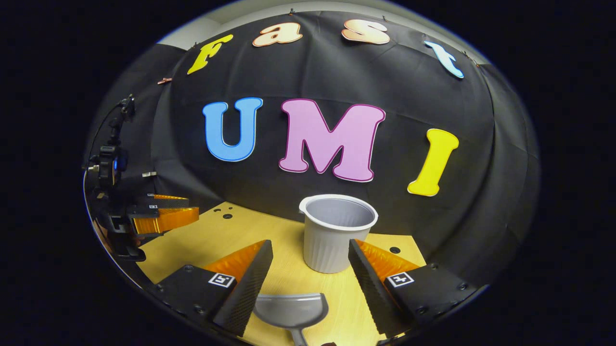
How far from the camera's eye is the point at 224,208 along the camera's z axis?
29.35 inches

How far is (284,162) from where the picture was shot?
0.559 m

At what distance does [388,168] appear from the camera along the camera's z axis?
1.552 ft

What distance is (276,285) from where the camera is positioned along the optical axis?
0.356 meters

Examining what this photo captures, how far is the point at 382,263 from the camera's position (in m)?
0.096

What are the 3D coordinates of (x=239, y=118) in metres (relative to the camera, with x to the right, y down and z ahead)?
(-0.271, -0.258, 0.517)

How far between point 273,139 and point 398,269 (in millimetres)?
546

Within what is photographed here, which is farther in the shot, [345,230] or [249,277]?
[345,230]

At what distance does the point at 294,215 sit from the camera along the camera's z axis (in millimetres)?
675

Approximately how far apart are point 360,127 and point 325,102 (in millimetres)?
143

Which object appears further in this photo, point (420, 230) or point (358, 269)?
point (420, 230)

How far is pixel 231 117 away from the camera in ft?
1.702

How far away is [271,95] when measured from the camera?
0.463 m

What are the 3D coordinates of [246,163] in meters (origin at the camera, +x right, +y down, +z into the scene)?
(-0.262, -0.065, 0.604)

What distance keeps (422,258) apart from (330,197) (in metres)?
0.539

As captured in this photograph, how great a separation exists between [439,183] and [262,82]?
0.779m

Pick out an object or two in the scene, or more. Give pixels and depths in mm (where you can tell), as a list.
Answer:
- ribbed white plastic garbage bin (332, 235): 334 mm
- grey plastic dustpan (291, 309)

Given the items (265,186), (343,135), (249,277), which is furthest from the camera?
(265,186)
